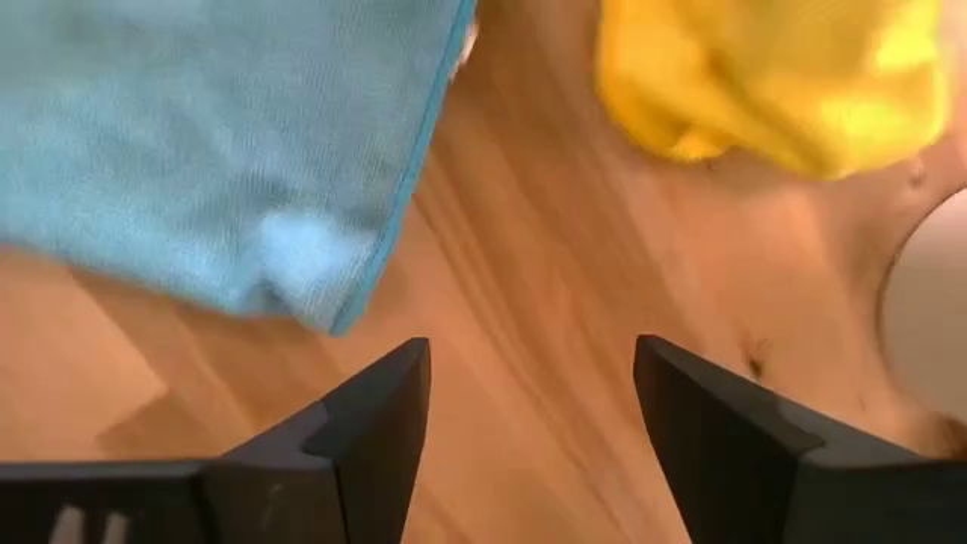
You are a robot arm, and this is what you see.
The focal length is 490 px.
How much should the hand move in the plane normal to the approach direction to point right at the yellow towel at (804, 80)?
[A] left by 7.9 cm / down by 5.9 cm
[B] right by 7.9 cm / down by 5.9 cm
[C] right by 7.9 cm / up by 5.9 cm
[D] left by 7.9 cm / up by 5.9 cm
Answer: C
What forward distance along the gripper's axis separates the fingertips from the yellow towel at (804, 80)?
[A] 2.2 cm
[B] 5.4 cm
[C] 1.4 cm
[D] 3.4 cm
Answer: B
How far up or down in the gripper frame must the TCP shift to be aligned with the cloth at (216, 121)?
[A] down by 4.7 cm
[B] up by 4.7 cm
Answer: B
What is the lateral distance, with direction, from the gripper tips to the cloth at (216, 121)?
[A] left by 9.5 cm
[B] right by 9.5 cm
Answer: A
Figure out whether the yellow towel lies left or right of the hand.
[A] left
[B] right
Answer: B
